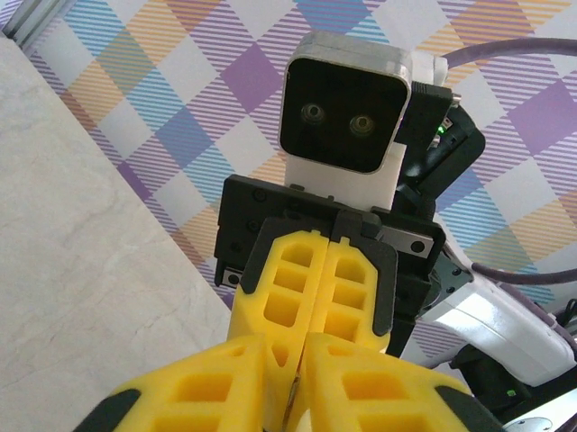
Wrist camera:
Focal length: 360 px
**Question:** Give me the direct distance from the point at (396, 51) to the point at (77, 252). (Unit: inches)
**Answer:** ~19.6in.

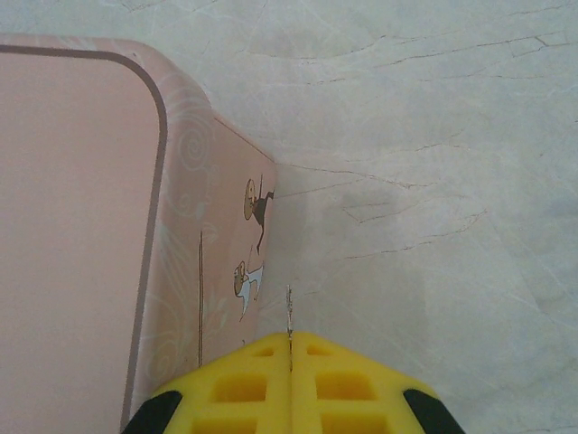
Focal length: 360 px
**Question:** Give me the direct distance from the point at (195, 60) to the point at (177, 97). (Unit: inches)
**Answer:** ~3.9in.

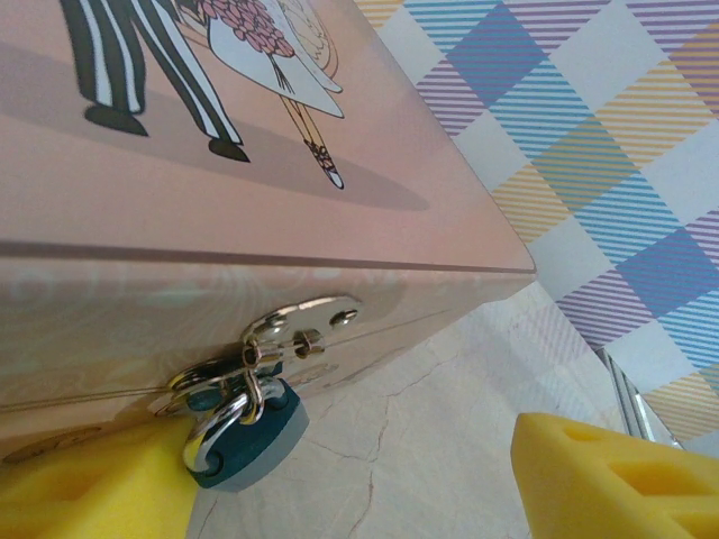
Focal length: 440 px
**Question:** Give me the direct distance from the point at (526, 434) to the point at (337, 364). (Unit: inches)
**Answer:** ~2.2in.

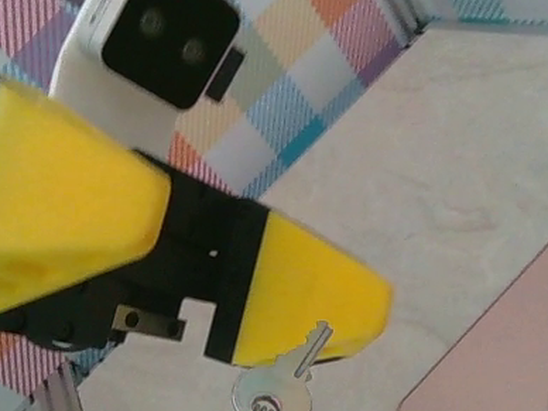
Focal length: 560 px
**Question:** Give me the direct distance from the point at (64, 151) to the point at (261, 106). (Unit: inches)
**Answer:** ~28.7in.

